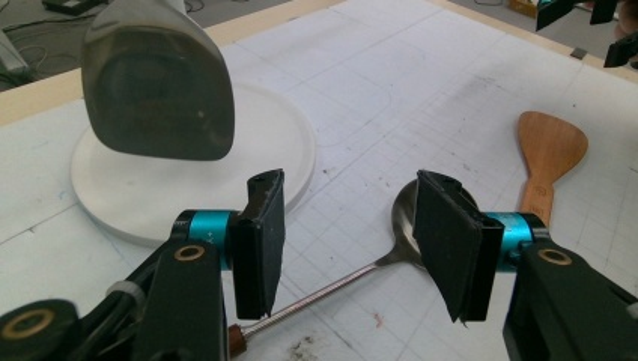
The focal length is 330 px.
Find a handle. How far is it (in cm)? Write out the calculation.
Position in the image: (537, 200)
Opposite edges: (523, 198), (551, 205)
Span in pixels = sqrt((551 - 523)^2 + (205 - 198)^2) = 29 px
Actual span: about 2.5 cm
Distance = focal length * actual span / span in pixels = 330 * 2.5 / 29 = 28.4 cm
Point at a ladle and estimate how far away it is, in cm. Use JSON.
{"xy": [404, 253], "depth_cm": 25.3}
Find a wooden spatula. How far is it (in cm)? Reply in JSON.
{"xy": [552, 142], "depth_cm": 35.9}
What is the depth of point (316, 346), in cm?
20.5
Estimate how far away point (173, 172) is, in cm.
27.0
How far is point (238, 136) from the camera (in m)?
0.308
